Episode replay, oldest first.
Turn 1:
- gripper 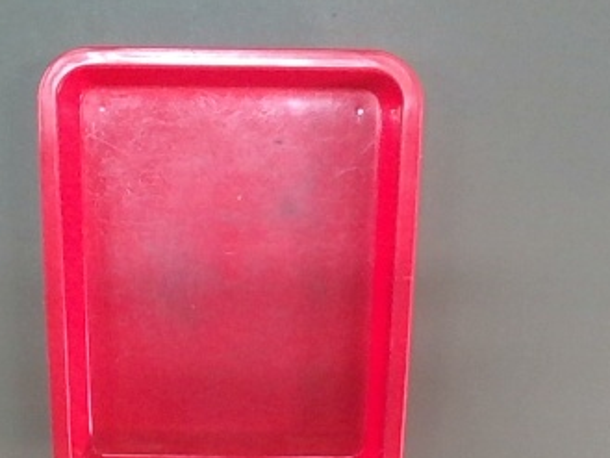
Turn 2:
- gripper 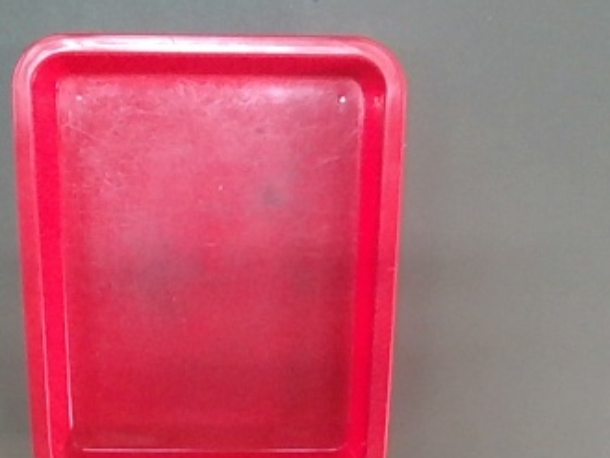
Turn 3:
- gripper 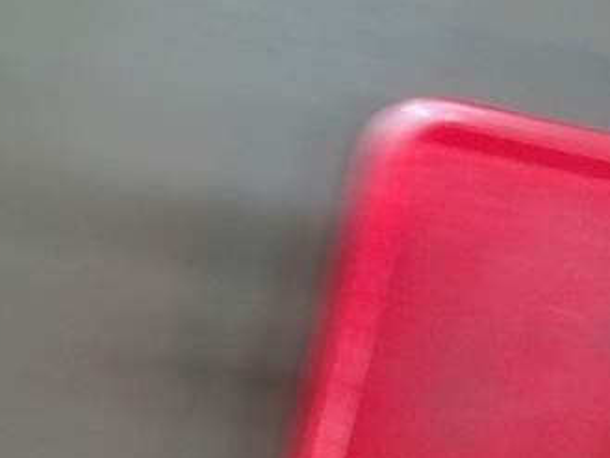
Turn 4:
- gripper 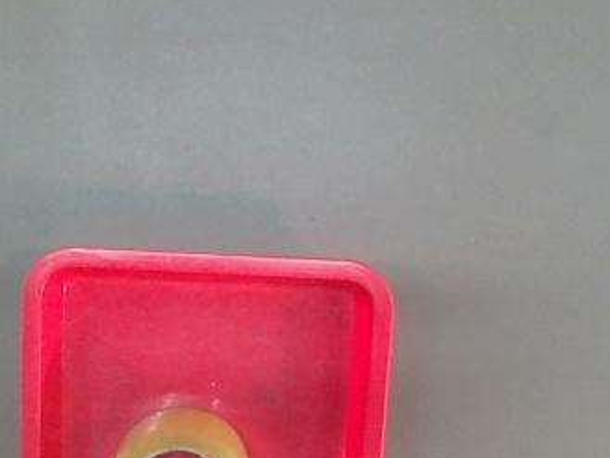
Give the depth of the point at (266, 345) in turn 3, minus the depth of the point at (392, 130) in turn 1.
-3.6 in
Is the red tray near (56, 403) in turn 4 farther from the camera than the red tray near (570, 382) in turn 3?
yep
